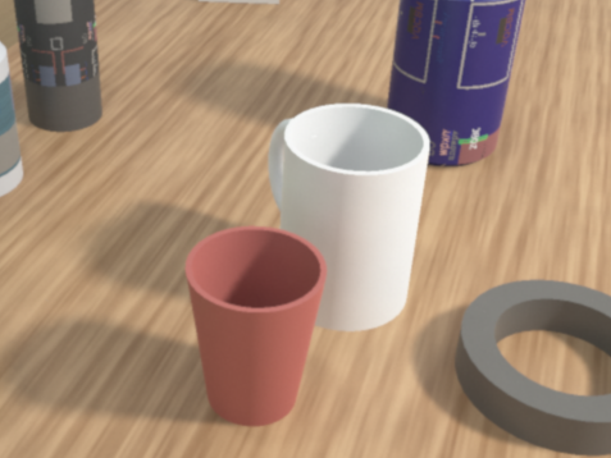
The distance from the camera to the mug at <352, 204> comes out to 0.486 meters.
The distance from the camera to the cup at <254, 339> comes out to 0.426 meters.
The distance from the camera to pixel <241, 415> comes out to 0.465 meters.
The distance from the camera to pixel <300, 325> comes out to 0.433 meters.
